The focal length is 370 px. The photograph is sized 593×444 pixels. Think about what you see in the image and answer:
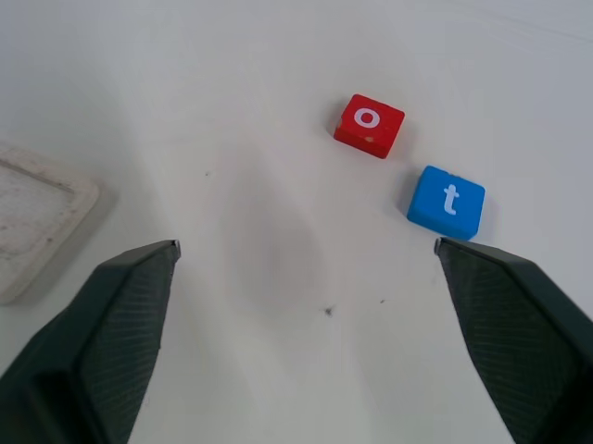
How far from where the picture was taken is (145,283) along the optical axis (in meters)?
0.08

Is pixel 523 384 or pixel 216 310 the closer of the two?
pixel 523 384

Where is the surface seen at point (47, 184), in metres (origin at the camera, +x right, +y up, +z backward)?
(-0.122, 0.019, -0.181)

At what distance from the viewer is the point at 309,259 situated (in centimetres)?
17.5

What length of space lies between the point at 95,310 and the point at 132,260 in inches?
0.67

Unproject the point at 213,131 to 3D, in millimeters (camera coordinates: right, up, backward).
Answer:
(-45, 52, -211)

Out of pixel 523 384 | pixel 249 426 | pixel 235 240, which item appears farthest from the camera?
pixel 235 240

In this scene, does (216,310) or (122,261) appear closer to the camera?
(122,261)

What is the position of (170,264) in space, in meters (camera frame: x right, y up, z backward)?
(-0.033, -0.011, -0.099)

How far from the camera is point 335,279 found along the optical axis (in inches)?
6.72

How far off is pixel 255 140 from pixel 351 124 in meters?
0.06

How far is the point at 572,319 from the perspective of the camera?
0.06 meters

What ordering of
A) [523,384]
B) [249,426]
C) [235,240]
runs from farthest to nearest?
[235,240] > [249,426] > [523,384]

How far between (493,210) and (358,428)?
0.13 metres

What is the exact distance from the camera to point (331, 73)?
241 mm

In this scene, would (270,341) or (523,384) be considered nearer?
(523,384)

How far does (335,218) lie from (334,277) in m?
0.03

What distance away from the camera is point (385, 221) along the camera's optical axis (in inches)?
7.34

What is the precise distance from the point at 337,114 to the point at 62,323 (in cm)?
19.3

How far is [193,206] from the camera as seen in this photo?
0.18 metres

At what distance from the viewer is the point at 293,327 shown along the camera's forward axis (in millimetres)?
159

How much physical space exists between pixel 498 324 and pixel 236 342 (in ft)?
0.35

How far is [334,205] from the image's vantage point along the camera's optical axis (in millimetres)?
190
